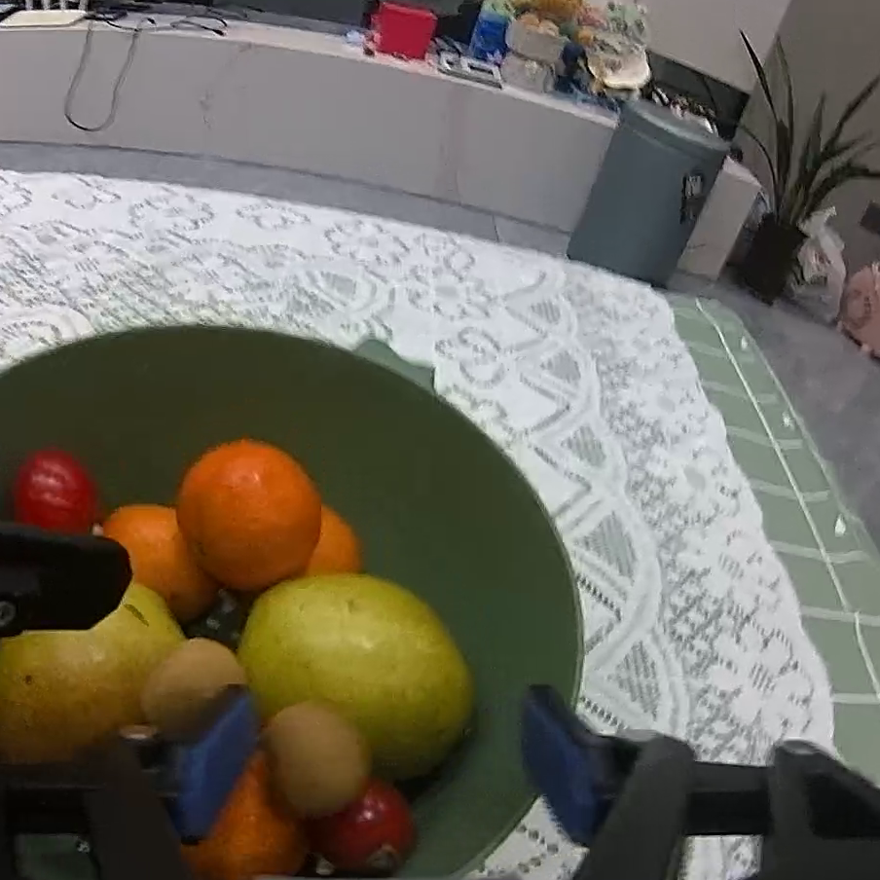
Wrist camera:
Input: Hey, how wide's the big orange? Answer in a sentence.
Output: Edge to edge, the big orange spans 1.6 inches.
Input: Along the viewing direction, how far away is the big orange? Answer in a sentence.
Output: The distance from the camera to the big orange is 8.0 inches.
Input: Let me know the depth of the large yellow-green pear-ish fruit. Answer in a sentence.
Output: From the lens, the large yellow-green pear-ish fruit is about 7.5 inches away.
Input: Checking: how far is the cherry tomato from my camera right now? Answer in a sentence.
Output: From where the picture was taken, the cherry tomato is about 8.5 inches away.
